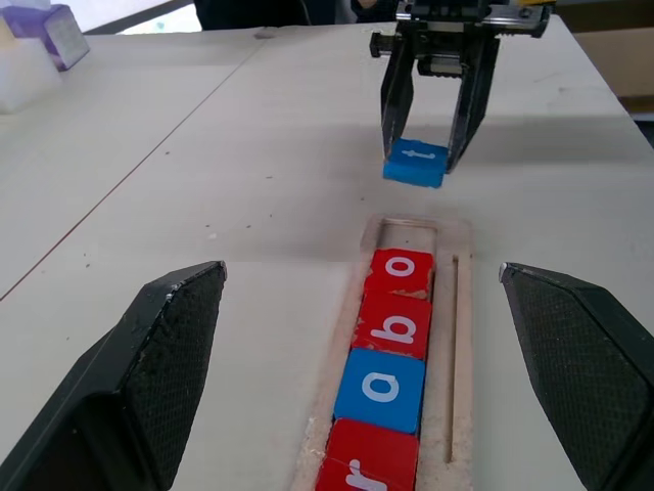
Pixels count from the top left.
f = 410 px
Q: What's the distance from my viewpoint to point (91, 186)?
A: Looks like 11.3 inches.
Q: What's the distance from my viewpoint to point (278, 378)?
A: Looks like 6.3 inches.
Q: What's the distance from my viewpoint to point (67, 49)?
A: Looks like 20.0 inches.
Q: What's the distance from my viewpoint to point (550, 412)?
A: Looks like 3.2 inches.
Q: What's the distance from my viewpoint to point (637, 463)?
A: Looks like 2.3 inches.
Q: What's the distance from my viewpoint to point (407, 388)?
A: Looks like 5.9 inches.
